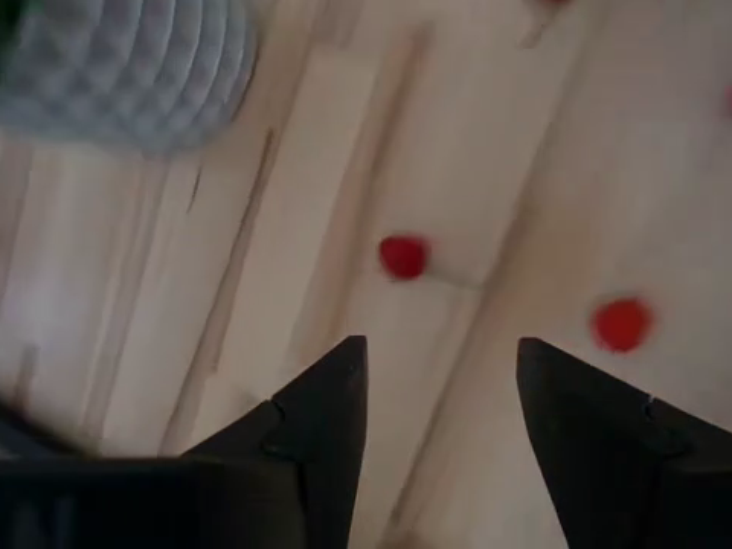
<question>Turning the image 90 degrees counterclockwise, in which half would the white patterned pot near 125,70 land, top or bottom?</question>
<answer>Bottom</answer>
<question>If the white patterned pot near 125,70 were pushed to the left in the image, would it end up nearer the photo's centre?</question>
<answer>No</answer>
